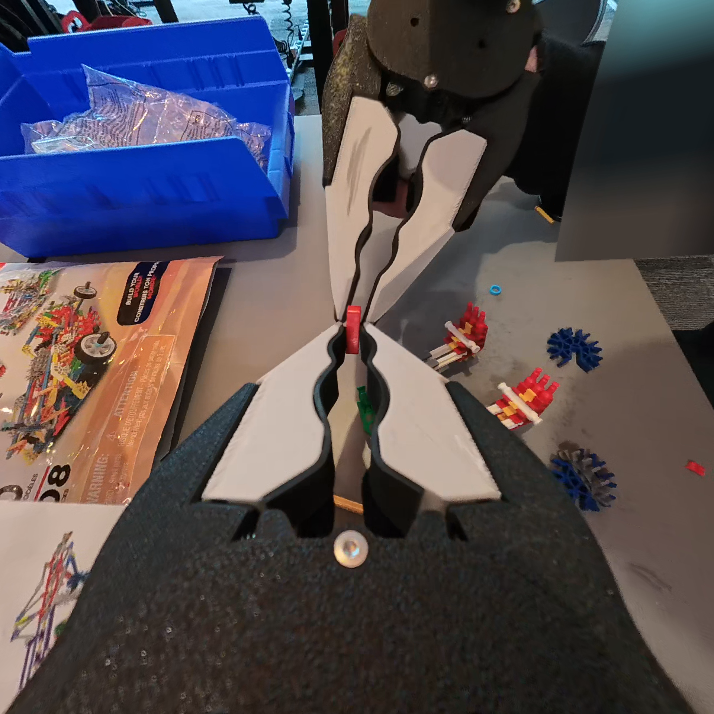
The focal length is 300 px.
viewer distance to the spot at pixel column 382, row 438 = 7.6 cm
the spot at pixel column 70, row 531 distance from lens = 8.7 cm
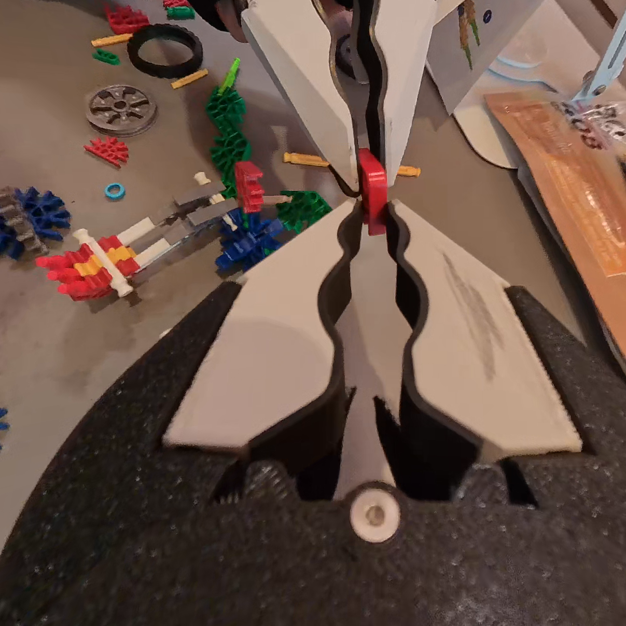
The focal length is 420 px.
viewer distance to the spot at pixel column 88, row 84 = 26.3 cm
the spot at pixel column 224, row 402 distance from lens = 7.6 cm
